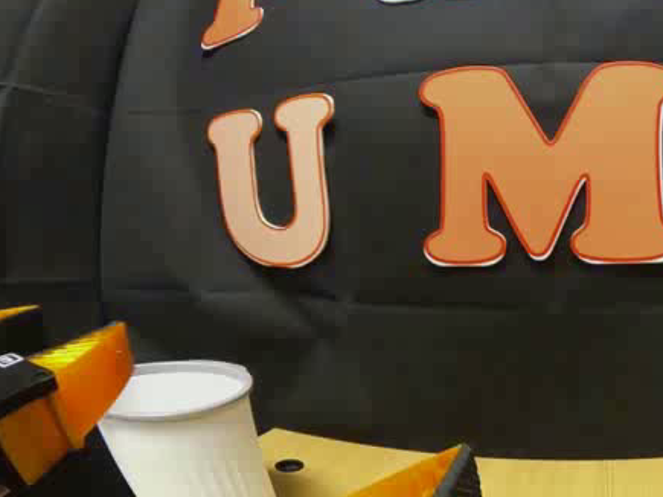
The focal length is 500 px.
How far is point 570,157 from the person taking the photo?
517mm

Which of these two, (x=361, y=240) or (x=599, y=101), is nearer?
(x=599, y=101)

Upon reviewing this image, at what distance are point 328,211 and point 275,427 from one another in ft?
1.508

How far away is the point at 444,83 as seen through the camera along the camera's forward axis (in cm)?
59.6

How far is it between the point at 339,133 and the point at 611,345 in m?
0.497

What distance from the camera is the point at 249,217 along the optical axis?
2.600ft

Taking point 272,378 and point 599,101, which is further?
point 272,378

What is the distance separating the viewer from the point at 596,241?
513 mm

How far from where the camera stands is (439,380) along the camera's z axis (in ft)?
2.174

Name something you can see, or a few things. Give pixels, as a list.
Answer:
- garbage bin [188, 448]

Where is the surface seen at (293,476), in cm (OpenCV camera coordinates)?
(-10.2, 39.2, 70.9)

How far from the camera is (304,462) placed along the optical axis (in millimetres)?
756

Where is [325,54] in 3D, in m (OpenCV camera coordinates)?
(-0.034, -0.321, 0.698)

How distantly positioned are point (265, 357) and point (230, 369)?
243mm

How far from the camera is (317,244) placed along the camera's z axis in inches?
28.56

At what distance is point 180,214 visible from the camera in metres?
0.896

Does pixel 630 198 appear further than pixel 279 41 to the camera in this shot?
No

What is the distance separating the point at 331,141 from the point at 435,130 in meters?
0.160
